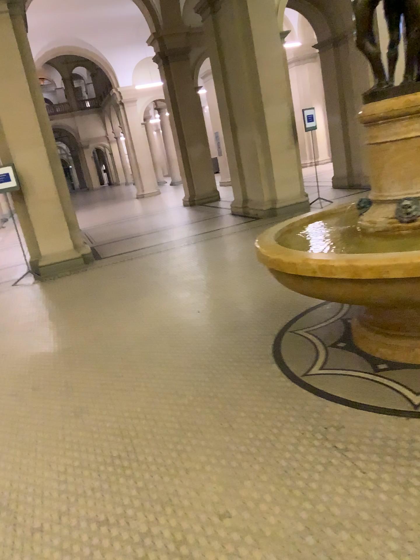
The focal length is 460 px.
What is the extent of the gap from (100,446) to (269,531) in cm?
110

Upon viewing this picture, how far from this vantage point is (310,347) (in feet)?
10.3

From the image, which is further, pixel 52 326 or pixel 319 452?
pixel 52 326

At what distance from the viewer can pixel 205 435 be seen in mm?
2424

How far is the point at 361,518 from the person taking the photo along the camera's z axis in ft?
5.67

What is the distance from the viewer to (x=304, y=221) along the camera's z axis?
139 inches

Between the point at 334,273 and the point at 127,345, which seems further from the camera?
the point at 127,345

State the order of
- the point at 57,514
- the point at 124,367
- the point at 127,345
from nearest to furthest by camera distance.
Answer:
the point at 57,514
the point at 124,367
the point at 127,345

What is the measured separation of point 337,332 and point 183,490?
1.71m

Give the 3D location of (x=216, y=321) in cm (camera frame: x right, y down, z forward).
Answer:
(7, 41, 400)

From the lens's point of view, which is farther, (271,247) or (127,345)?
(127,345)

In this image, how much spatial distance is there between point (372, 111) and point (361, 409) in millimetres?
1635

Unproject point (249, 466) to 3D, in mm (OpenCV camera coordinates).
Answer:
(185, 880, 2127)

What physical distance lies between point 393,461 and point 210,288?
10.1ft

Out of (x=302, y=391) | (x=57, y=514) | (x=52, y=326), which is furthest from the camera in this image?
(x=52, y=326)

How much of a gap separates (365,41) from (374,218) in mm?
1001

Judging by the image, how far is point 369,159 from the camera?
9.05 ft

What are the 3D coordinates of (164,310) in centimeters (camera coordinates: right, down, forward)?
(-44, 36, 452)

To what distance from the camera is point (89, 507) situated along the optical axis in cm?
207

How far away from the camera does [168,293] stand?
5.00 m

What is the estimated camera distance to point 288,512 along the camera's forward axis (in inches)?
71.9

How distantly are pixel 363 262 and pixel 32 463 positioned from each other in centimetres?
199

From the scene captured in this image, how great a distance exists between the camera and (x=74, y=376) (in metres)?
3.47
